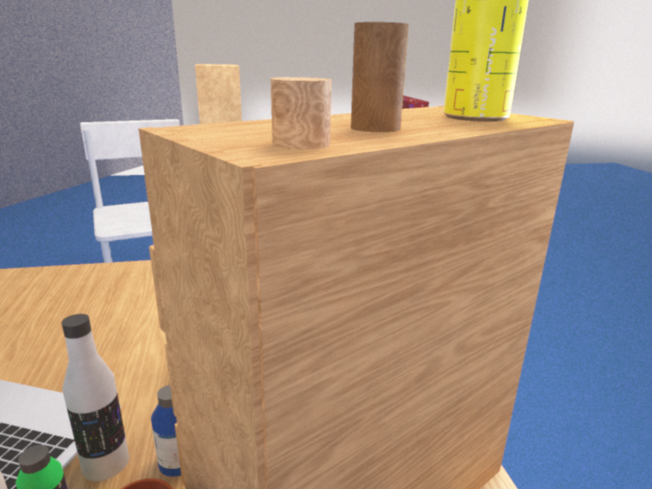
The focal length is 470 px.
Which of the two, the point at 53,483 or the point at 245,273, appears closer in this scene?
the point at 245,273

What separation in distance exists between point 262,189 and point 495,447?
52.8cm

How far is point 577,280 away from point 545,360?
914 millimetres

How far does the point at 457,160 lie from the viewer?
370 millimetres

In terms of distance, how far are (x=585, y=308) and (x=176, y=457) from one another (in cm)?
227.5

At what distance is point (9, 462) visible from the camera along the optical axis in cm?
64.0

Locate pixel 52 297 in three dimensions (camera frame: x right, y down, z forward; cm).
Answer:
(-63.2, 12.3, 109.0)

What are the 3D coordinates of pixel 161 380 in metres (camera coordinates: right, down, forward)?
(-0.288, 0.238, 0.822)

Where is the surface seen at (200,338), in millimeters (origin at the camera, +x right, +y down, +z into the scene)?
(-99, 74, 371)

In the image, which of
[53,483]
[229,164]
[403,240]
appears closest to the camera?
[229,164]

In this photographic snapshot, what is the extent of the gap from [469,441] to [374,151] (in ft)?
1.34

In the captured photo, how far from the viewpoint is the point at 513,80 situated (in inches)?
17.93

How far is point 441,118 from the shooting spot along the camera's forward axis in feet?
1.56

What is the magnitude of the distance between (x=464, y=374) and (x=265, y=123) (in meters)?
0.33

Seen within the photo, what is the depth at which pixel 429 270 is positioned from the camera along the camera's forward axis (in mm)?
392

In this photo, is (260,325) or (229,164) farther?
(260,325)

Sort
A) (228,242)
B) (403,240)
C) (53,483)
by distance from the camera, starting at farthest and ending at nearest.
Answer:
1. (53,483)
2. (403,240)
3. (228,242)

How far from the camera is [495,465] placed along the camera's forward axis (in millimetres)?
635

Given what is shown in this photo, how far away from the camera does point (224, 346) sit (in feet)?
1.10

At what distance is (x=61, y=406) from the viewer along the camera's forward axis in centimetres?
74.2

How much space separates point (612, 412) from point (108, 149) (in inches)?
91.00

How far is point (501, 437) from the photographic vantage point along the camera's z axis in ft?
2.02
